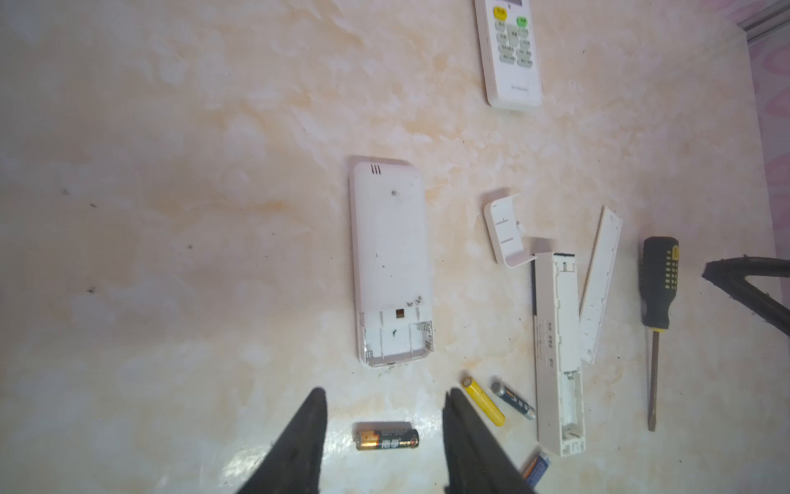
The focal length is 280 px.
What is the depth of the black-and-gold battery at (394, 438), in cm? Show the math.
Physical size: about 4.3 cm
Opposite edges: (355, 440), (418, 438)
Size in the image = sqrt((418 - 355)^2 + (440 - 438)^2) = 63 px
Depth = focal length * physical size / size in the image = 280 * 4.3 / 63 = 19.1 cm
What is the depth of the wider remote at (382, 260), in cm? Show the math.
Physical size: about 5.4 cm
Opposite edges: (352, 262), (430, 258)
Size in the image = sqrt((430 - 352)^2 + (262 - 258)^2) = 78 px
Depth = focal length * physical size / size in the image = 280 * 5.4 / 78 = 19.4 cm
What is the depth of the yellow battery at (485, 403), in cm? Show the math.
Physical size: about 4.5 cm
Opposite edges: (463, 377), (503, 424)
Size in the image = sqrt((503 - 463)^2 + (424 - 377)^2) = 62 px
Depth = focal length * physical size / size in the image = 280 * 4.5 / 62 = 20.3 cm
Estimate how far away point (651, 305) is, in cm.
29.5
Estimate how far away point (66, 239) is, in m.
0.14
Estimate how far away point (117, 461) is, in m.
0.14
